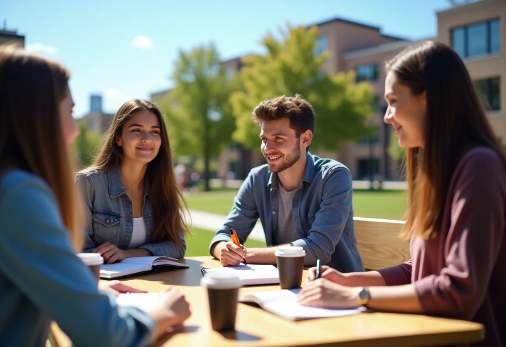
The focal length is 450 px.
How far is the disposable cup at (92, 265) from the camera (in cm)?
183.8
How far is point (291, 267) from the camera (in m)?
1.95
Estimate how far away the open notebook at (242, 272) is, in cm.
228.4
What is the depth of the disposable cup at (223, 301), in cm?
143.8
